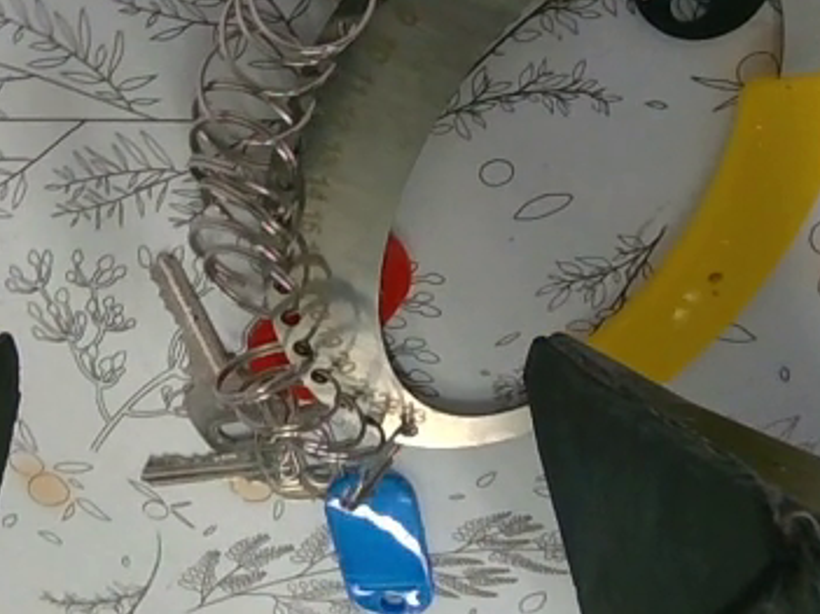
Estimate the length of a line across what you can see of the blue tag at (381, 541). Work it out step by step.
Physical size ≈ 2.2 cm
Opposite edges: (334, 551), (424, 534)
Size in the image = √((424 - 334)² + (551 - 534)²) = 92 px
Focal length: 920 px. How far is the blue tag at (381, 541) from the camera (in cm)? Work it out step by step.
Distance = focal length · physical size / size in the image = 920 · 2.2 / 92 = 22.0 cm
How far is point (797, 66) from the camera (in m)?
0.151
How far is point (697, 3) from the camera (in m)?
0.152
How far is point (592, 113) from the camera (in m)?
0.166
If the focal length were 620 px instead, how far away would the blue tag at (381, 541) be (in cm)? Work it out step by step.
Distance = focal length · physical size / size in the image = 620 · 2.2 / 92 = 14.8 cm
